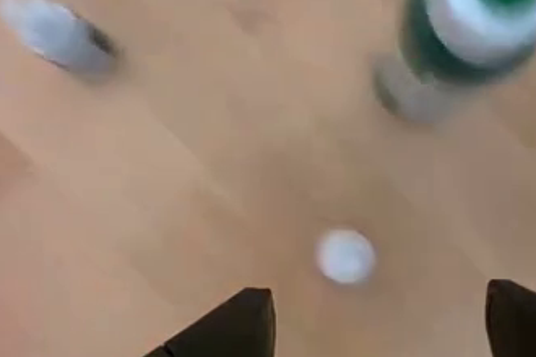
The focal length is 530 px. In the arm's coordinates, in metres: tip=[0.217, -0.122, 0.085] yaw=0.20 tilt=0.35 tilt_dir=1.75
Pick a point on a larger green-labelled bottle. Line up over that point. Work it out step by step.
Larger green-labelled bottle: pixel (483, 10)
Spot straight below the gripper: (354, 254)
Error right in the picture ≈ 0.020 m
Error up in the picture ≈ 0.058 m
Picture right, in the arm's axes = (cos(yaw), sin(yaw)) = (cos(0.20), sin(0.20)) = (0.980, 0.199)
Picture up, in the arm's axes = (-sin(yaw), cos(yaw)) = (-0.199, 0.980)
Move = error right * picture right + error up * picture up = 0.020 * (0.980, 0.199) + 0.058 * (-0.199, 0.980) = (0.008, 0.061) m
Goal = tip + move = (0.217, -0.122) + (0.008, 0.061) = (0.225, -0.061) m
Length of the move = sqrt(0.008^2 + 0.061^2) = 0.062 m
Already lined up (within 0.02 m)? 0.062 >= 0.02, so no
